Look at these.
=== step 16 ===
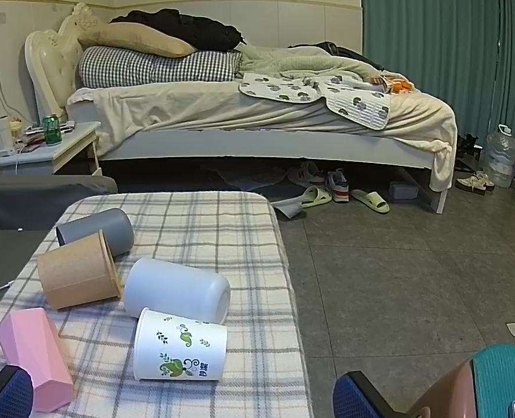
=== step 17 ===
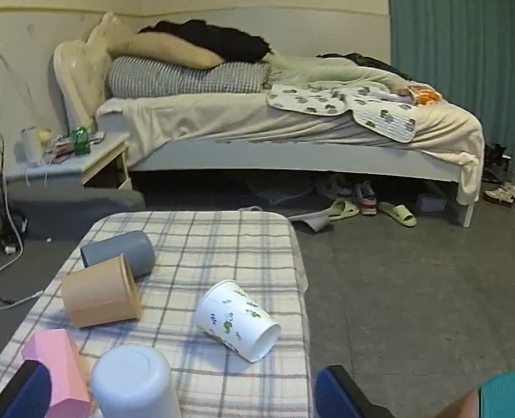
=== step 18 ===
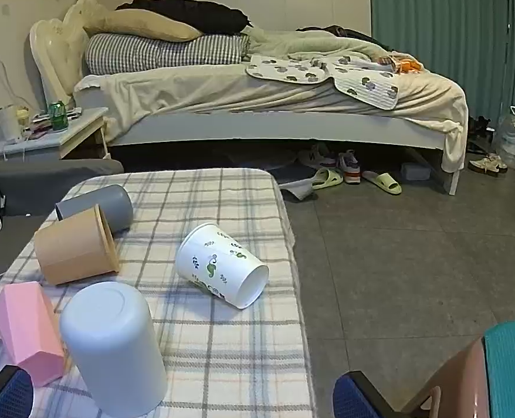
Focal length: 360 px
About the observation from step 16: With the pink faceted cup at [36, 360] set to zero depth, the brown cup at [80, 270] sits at 11.1 centimeters.
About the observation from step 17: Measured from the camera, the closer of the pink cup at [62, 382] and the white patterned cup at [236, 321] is the pink cup.
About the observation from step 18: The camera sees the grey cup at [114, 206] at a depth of 48.1 centimeters.
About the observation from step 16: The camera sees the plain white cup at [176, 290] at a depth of 35.8 centimeters.
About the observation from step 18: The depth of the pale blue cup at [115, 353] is 21.9 centimeters.
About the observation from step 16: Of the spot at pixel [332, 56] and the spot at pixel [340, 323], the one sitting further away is the spot at pixel [332, 56].
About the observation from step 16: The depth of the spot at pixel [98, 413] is 27.3 centimeters.
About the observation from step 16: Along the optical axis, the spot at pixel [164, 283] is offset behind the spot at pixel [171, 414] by 7.7 centimeters.
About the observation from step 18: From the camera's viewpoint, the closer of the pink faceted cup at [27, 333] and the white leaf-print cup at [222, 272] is the pink faceted cup.
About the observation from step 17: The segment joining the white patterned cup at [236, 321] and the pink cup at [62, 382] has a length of 19.7 centimeters.
